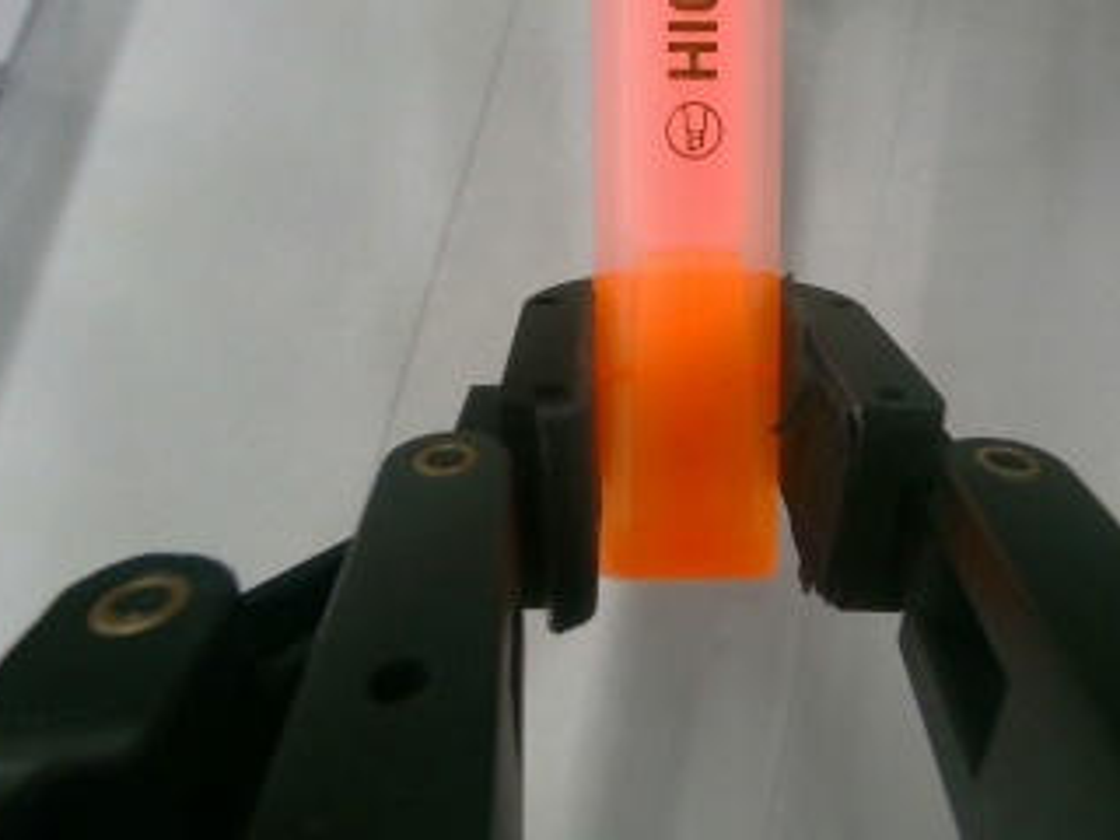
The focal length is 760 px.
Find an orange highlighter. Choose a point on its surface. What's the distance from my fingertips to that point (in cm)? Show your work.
Where the fingertips would meet: at (667, 387), depth ≈ 10.8 cm
Orange highlighter: at (687, 288), depth ≈ 8.5 cm
Forward = object depth - fingertip depth = 8.5 - 10.8 = -2.3 cm
Right of the fingertips ≈ 0.1 cm
Down from the fingertips ≈ -1.0 cm
Distance = sqrt(forward^2 + right^2 + down^2) = sqrt((-2.3)^2 + 0.1^2 + (-1.0)^2) = 2.5 cm
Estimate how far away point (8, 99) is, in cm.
16.9
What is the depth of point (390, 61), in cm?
17.2
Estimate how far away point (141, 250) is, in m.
0.163
